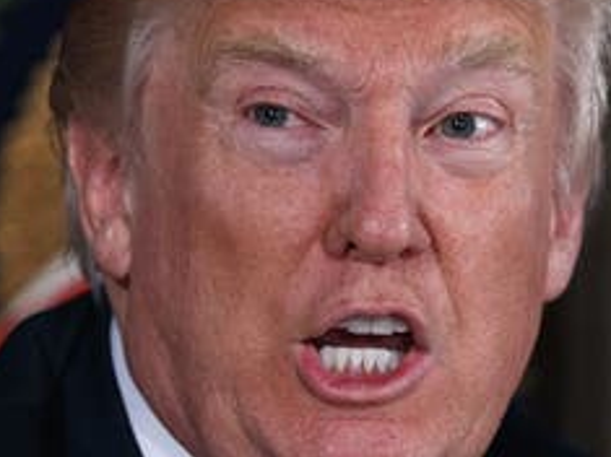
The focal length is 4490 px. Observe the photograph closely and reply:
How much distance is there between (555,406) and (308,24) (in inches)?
128

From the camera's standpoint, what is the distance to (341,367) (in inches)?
136

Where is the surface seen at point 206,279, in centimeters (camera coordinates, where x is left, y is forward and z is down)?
(8, 347, 4)

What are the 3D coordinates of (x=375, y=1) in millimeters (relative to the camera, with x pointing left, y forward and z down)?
(-52, 3359, -170)

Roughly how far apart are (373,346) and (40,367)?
1.77 ft

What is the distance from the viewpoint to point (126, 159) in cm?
366

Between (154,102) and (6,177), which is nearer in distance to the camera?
(154,102)

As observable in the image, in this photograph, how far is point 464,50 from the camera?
11.2 ft

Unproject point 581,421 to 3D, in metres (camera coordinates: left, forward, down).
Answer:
(-0.40, 6.56, 0.28)

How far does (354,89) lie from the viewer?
337 centimetres

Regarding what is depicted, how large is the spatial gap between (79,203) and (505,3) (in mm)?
499

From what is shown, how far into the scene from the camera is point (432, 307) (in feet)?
11.2

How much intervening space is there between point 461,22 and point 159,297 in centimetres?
36

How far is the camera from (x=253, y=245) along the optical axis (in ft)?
11.2

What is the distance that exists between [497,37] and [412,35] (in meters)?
0.10

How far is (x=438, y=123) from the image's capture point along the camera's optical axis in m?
3.46

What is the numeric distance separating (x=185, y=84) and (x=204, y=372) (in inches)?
8.9

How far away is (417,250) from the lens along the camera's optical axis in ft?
11.1

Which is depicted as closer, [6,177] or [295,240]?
[295,240]

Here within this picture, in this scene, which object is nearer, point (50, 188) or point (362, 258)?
point (362, 258)

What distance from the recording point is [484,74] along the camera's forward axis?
3.46 metres
